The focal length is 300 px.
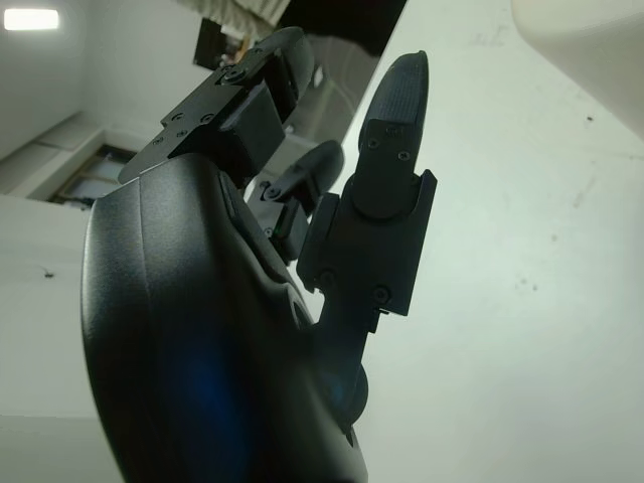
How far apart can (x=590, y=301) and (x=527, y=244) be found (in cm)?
4.5

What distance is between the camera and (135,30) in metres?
2.14

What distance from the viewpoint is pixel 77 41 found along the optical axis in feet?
6.80

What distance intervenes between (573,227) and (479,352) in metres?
0.10

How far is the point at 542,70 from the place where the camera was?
197 mm

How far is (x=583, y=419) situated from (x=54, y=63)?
9.555ft

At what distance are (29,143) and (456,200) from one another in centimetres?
286.9

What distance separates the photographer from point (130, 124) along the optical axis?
252.3cm

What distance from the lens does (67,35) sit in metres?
1.97

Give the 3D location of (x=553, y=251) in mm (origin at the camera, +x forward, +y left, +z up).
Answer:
(172, -139, -10)

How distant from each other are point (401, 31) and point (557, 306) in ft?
1.18

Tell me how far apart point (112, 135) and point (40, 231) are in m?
1.51

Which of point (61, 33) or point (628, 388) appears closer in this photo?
point (628, 388)

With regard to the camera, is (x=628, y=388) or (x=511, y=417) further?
(x=511, y=417)

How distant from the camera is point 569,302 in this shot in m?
0.16

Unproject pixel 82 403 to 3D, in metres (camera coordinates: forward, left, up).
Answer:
(0.895, 0.707, -0.515)

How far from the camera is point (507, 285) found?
0.19 meters

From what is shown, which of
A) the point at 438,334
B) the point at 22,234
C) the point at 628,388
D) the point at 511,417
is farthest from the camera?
the point at 22,234

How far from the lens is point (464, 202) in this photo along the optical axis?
0.771 ft

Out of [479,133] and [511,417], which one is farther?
[479,133]

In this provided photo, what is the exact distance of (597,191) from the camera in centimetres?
15.8

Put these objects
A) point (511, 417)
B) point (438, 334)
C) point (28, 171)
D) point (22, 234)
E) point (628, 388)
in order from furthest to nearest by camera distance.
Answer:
point (28, 171) > point (22, 234) > point (438, 334) > point (511, 417) > point (628, 388)

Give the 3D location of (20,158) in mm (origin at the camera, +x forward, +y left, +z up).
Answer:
(1937, 1945, 499)
